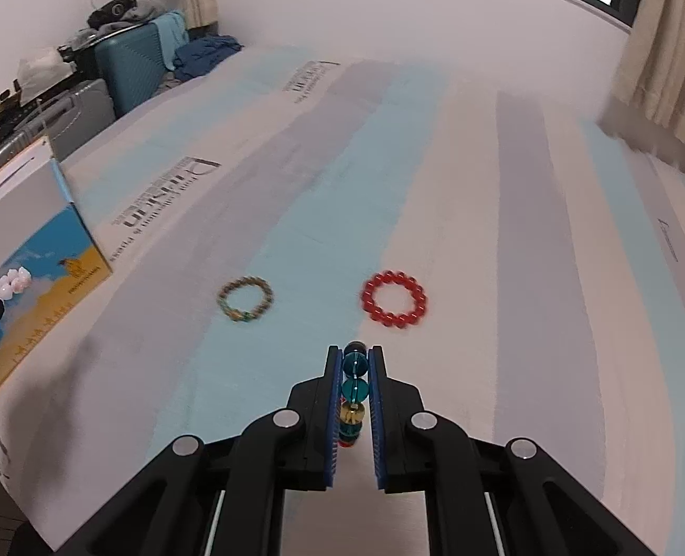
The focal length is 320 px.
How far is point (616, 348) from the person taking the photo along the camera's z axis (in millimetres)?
308

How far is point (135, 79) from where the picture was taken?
2.468 ft

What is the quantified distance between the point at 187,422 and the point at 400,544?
213 millimetres

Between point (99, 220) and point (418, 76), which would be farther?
point (418, 76)

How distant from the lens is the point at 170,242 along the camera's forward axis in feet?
1.29

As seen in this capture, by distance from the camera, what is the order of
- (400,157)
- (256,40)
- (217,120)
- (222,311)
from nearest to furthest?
(222,311) < (400,157) < (217,120) < (256,40)

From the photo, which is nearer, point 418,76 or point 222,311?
point 222,311

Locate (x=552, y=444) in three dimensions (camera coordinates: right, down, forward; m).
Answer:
(0.206, 0.167, 0.240)

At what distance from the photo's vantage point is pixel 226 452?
0.222 feet

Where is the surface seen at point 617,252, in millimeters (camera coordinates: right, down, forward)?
(497, -47, 428)

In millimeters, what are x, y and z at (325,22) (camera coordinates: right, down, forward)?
(-68, -862, 842)

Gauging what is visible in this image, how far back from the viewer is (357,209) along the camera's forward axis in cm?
45.6

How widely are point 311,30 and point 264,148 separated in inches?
27.09

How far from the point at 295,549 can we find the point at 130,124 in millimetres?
956

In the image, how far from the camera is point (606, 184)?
56.3cm

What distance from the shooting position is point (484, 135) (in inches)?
25.14

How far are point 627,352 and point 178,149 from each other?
852mm

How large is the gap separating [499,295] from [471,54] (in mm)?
863

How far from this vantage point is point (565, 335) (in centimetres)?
32.4

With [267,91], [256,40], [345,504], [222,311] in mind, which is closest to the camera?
[345,504]

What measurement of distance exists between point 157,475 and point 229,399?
23.8cm

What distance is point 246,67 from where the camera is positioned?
848 millimetres

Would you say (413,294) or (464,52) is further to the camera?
(464,52)
